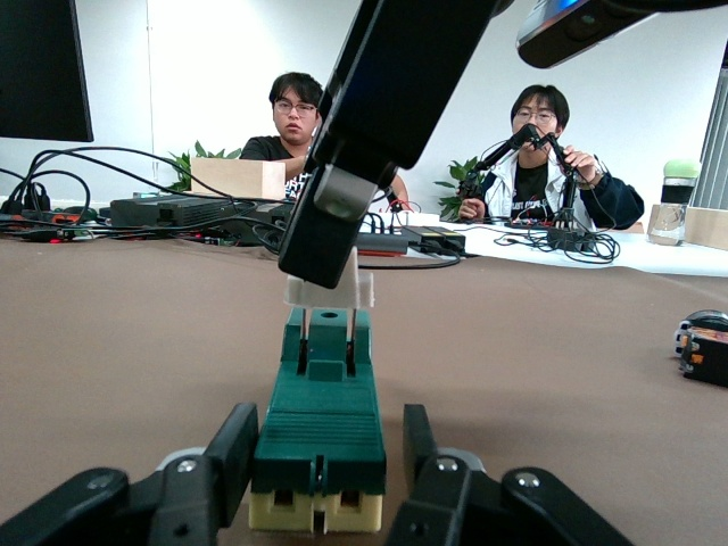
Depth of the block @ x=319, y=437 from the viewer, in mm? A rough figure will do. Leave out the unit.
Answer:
152
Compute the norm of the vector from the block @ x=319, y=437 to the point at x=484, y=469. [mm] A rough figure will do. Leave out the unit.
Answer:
78
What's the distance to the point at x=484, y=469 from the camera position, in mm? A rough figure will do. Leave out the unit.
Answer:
185
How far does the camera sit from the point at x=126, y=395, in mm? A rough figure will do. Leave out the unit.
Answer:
228
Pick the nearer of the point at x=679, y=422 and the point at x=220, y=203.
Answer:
point at x=679, y=422
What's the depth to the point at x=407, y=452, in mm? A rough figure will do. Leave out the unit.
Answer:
145
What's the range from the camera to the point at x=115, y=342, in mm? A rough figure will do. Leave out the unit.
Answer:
293
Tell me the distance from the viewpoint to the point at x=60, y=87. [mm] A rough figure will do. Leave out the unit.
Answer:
732
